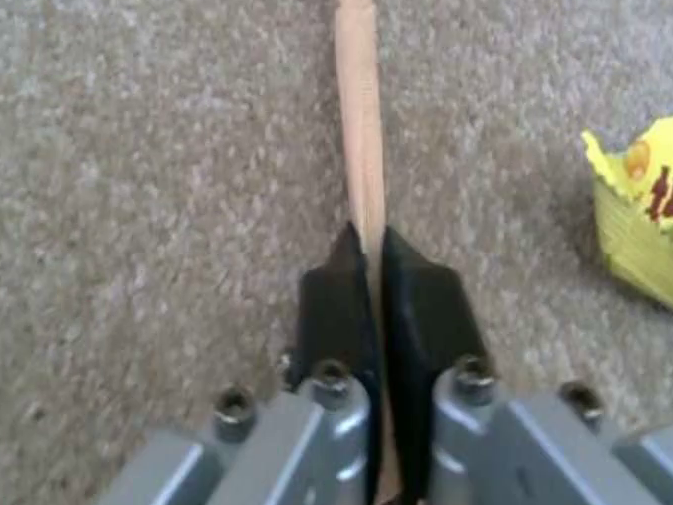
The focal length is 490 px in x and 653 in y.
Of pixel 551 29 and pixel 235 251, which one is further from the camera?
pixel 551 29

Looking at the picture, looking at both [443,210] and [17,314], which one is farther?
[443,210]

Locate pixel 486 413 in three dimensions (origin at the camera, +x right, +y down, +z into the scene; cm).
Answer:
(2.7, 2.2, 8.9)

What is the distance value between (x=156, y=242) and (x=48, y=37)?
0.237 feet

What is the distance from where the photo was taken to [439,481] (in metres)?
0.094

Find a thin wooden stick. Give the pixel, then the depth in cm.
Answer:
(359, 94), 15.6 cm

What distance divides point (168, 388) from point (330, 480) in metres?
0.058

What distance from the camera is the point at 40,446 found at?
0.374 ft

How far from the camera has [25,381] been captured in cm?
11.9

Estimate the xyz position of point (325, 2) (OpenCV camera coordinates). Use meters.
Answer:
(-0.005, -0.079, 0.204)

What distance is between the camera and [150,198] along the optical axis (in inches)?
5.80

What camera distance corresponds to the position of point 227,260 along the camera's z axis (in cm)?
14.5

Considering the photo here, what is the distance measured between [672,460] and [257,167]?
125 millimetres

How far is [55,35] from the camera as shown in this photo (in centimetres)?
16.4

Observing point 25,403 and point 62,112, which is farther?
point 62,112

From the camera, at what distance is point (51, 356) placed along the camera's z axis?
0.123m

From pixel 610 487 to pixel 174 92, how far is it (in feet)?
0.496

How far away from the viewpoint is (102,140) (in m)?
0.152
